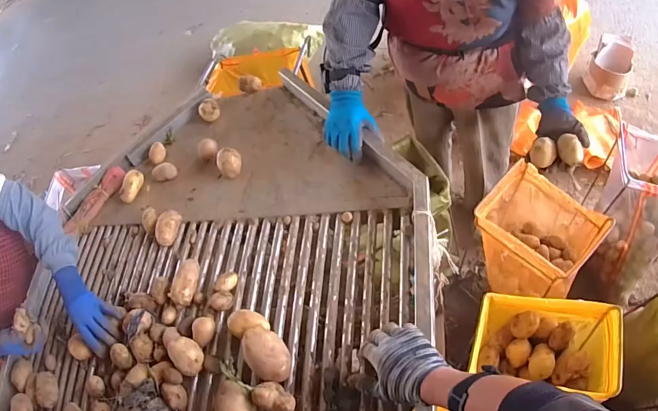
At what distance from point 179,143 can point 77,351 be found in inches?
23.02

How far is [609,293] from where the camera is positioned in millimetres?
1103

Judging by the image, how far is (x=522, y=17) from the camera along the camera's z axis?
2.405 feet

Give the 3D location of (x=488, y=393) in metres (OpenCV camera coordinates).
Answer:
(0.157, 0.197, 0.379)

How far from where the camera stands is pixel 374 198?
79.8 centimetres

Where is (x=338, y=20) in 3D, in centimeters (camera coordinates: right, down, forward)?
(1.0, -37.1, 79.0)

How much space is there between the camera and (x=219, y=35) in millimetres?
2392

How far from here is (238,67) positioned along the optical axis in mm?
1327

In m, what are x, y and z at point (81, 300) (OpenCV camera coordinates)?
(-0.520, 0.197, 0.745)

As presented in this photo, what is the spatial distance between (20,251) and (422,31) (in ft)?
3.40

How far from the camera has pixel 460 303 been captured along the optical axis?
1422 mm

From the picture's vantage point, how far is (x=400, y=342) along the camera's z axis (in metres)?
0.55

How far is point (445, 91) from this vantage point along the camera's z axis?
87.5 centimetres

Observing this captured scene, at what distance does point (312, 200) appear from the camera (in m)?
0.83
